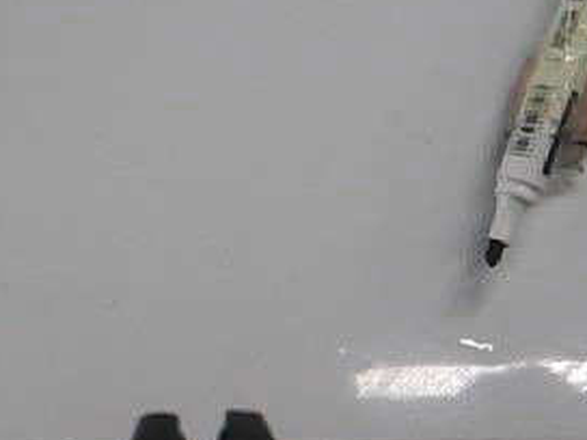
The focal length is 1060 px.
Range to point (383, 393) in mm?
Close to 330 mm.
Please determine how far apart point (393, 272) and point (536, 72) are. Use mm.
About 75 mm, straight-line.
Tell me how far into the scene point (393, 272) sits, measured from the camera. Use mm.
The camera is 338 mm from point (393, 272).
